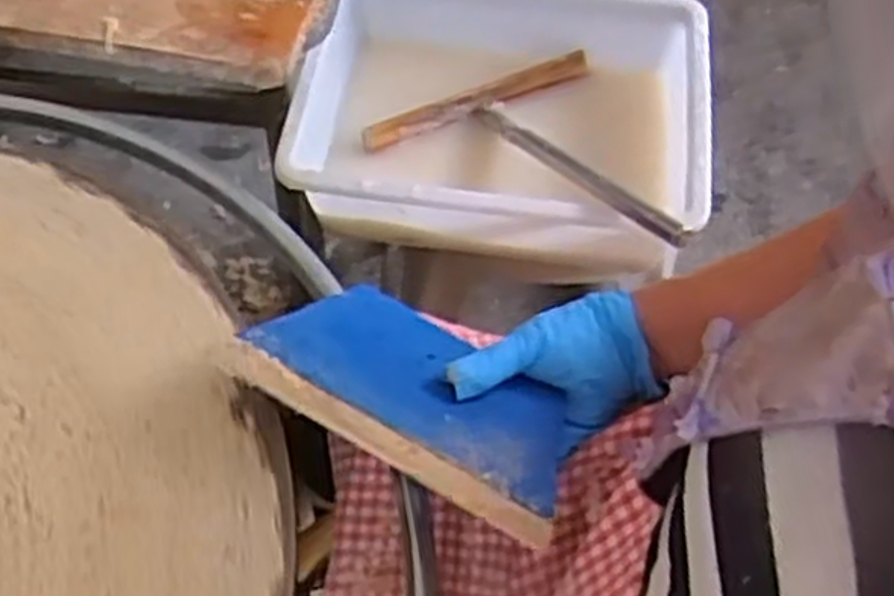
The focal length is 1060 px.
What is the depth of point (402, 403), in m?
0.569
